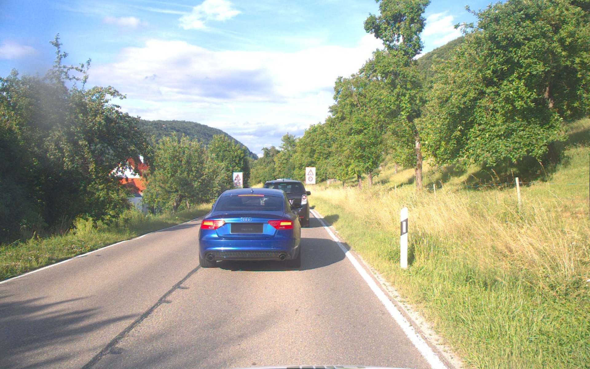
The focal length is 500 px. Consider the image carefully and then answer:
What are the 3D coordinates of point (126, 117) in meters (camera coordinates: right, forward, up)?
(-7.49, 21.40, 2.63)

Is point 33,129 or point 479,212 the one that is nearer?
point 479,212

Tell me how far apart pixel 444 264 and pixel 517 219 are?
2.35m

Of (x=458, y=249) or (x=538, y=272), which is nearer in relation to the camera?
(x=538, y=272)

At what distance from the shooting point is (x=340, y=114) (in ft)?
133

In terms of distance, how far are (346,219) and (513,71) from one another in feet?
24.7

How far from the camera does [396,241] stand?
1086cm

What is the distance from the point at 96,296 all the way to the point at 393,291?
417 cm

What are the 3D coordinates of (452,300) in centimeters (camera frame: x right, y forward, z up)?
(183, 592, -136)

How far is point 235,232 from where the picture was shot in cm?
813

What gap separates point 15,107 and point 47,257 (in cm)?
974

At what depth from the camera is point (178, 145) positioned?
4083 centimetres

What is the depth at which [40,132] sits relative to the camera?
18246 mm

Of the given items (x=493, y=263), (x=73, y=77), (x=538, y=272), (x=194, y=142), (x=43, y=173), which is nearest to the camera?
(x=538, y=272)

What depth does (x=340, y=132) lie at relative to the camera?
3701cm

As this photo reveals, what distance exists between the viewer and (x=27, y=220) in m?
13.3

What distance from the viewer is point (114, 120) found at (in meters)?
20.7

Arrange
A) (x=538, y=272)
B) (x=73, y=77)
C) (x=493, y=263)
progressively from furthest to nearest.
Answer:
(x=73, y=77), (x=493, y=263), (x=538, y=272)

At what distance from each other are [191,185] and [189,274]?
33021 mm

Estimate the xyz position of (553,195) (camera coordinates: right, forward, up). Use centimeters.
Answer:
(736, 1440, -39)

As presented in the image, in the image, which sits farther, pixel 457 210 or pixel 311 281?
pixel 457 210

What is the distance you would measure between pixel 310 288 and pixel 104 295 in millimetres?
2871

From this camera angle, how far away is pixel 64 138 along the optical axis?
17811mm
